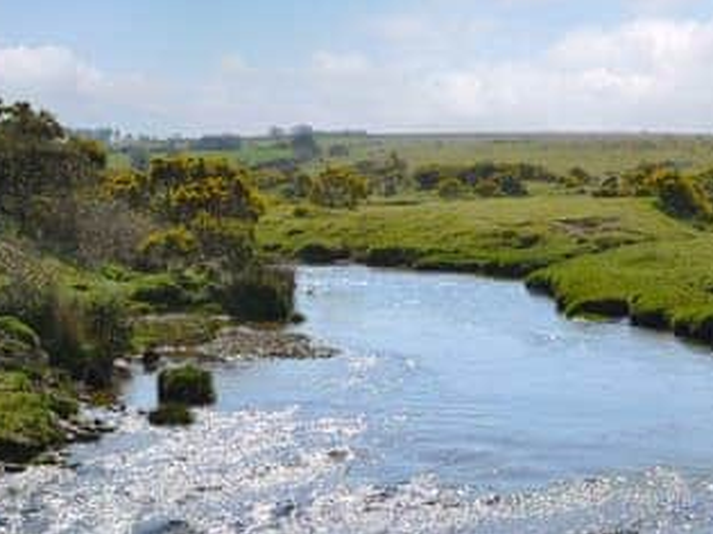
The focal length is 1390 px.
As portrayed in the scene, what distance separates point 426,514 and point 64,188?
159 ft

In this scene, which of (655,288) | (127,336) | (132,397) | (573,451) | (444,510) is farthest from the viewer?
(655,288)

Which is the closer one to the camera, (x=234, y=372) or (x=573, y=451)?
(x=573, y=451)

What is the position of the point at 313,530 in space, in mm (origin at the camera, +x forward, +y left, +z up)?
(28444, 880, -5406)

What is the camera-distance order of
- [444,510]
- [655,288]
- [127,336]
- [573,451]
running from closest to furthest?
[444,510] → [573,451] → [127,336] → [655,288]

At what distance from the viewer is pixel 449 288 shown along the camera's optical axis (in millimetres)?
78527

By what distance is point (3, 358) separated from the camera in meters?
41.8

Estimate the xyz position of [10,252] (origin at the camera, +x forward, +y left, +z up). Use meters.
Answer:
(47.01, 11.46, 0.47)

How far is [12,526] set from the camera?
92.7 ft

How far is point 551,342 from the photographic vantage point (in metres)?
56.9

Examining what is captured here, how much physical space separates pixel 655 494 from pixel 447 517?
5.18 m

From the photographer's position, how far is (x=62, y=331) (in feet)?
157

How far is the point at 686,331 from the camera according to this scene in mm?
60121

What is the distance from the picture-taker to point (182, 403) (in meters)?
41.7

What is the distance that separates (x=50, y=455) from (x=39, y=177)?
41562mm

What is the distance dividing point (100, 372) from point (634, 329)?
25.7 m

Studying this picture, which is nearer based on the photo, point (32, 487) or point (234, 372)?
point (32, 487)

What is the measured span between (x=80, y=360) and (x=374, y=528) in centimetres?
2083

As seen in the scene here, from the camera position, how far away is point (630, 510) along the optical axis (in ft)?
97.5

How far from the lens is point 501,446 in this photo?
3665 centimetres

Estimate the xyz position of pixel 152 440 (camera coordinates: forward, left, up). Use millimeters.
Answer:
(37203, 5397, -4607)

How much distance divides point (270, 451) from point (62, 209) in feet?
129

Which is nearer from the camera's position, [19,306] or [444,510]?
[444,510]
